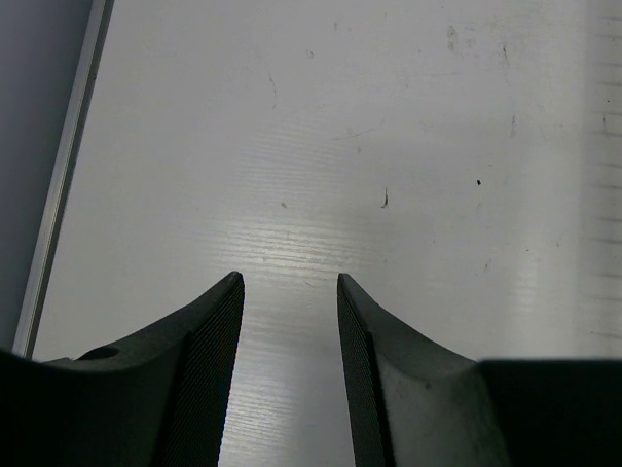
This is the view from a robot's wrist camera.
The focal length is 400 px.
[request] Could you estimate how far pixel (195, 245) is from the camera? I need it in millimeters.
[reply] 272 millimeters
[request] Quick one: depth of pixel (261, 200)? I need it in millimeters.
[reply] 277 millimeters
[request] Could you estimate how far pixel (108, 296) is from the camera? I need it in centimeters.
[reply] 26.6 centimeters
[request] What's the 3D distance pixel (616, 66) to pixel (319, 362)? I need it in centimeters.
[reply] 29.9 centimeters
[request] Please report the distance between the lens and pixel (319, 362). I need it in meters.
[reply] 0.257 meters
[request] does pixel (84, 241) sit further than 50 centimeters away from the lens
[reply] no
